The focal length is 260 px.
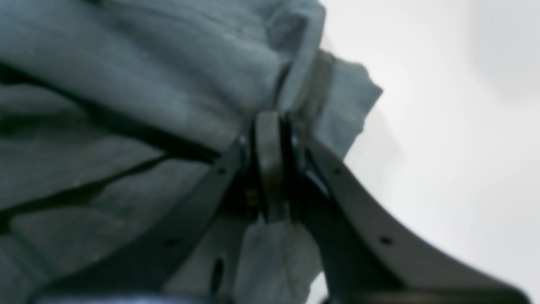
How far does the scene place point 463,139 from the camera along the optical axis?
15.1cm

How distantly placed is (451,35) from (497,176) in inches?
3.65

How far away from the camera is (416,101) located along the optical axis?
6.08 inches

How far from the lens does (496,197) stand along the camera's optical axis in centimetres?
14.6

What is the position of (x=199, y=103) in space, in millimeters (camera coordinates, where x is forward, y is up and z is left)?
(131, 24, 35)

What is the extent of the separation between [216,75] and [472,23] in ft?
0.553

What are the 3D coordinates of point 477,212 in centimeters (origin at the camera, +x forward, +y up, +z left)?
(14.4, -3.5, -11.9)

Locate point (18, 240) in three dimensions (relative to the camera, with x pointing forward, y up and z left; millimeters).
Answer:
(128, -42, 119)

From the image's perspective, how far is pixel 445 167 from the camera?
0.486 feet

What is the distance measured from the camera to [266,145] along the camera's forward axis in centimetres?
9.6

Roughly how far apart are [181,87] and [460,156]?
0.529 feet

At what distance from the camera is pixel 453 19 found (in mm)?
164

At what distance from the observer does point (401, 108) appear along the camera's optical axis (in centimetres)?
15.3

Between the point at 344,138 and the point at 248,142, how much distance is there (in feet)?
0.181

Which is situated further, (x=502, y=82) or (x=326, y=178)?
(x=502, y=82)

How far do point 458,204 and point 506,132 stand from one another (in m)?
0.057

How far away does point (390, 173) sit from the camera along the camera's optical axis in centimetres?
14.7

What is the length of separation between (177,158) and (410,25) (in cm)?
16.3

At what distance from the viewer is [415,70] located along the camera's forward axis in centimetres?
15.8

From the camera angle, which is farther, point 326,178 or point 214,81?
point 214,81
